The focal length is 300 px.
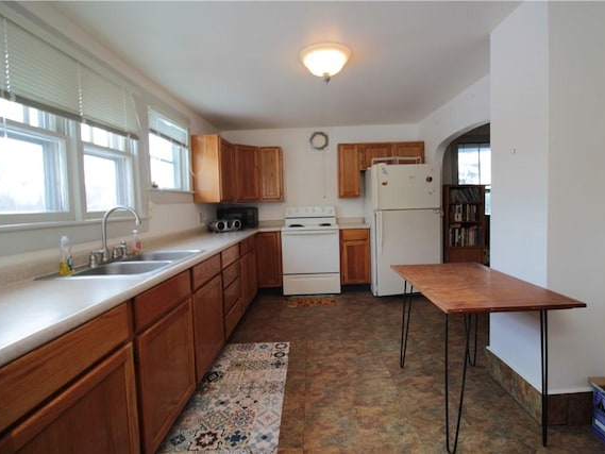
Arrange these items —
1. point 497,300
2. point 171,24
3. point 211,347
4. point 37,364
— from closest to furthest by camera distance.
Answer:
1. point 37,364
2. point 497,300
3. point 171,24
4. point 211,347

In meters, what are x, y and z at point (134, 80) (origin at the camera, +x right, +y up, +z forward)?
(-1.32, 1.16, 2.46)

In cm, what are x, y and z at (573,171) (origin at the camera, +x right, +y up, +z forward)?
(140, 29, 151)

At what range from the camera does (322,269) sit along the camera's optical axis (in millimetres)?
3965

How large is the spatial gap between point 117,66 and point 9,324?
2.02 meters

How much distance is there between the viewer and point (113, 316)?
1.16 m

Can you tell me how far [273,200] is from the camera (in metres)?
4.43

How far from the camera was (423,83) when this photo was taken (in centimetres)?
286

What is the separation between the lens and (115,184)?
2.31 metres

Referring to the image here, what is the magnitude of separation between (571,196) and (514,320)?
0.79m

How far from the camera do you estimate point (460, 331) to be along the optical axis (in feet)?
9.13

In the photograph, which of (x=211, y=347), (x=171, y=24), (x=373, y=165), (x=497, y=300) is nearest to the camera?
(x=497, y=300)

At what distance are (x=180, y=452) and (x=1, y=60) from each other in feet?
6.64

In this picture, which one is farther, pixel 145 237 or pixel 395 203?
pixel 395 203

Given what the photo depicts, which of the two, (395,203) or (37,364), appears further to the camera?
(395,203)

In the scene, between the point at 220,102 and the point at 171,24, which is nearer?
the point at 171,24

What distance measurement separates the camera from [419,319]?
3.10 metres

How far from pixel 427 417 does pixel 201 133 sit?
144 inches

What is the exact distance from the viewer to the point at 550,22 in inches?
58.7

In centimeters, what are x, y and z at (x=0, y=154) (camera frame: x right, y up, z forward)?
(-140, 34, 147)

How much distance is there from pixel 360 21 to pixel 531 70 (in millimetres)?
1001

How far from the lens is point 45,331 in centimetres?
87

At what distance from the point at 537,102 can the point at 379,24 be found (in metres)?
1.02
